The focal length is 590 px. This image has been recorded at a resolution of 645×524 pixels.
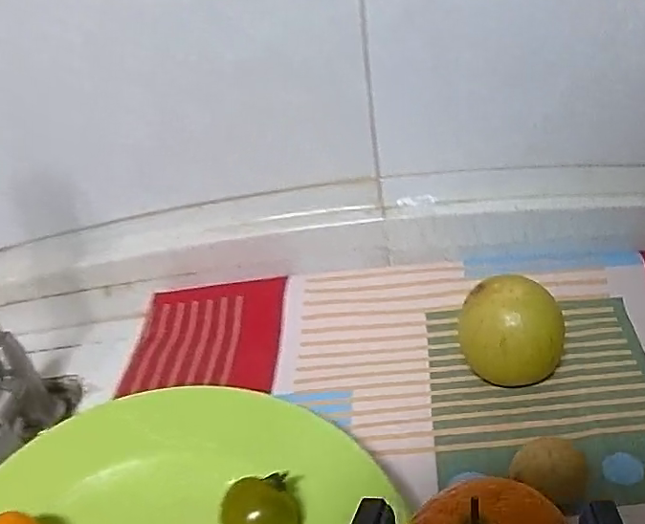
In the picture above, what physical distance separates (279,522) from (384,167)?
8.12 inches

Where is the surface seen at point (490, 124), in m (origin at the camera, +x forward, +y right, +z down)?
(0.309, 0.088, -0.077)

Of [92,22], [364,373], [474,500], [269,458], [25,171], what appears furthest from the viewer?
[25,171]

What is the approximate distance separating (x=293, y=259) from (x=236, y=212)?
0.045m

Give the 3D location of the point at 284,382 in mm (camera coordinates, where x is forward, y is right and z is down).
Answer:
(284, -19, 58)

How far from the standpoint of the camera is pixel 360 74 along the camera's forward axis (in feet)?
1.002

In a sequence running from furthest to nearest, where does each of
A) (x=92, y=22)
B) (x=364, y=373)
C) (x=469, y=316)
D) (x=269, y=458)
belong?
(x=92, y=22)
(x=364, y=373)
(x=469, y=316)
(x=269, y=458)

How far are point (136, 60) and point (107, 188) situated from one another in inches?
3.26

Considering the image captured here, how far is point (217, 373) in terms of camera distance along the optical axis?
0.976 ft

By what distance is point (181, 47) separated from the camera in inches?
12.06

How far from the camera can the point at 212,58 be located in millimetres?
308

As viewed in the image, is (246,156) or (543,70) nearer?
(543,70)

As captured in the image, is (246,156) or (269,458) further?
(246,156)

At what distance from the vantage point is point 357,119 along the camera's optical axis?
31.8 cm

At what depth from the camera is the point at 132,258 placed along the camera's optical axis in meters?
0.360

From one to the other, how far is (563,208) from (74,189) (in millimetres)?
299

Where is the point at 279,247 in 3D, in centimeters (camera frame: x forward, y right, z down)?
(34.3, -2.5, -0.9)

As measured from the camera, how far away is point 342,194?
339 mm

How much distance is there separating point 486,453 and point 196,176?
8.97 inches

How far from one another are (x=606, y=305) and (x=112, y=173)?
0.298 meters

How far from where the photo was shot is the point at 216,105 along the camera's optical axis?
322mm

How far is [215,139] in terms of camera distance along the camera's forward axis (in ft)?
1.091

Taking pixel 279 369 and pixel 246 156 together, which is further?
pixel 246 156
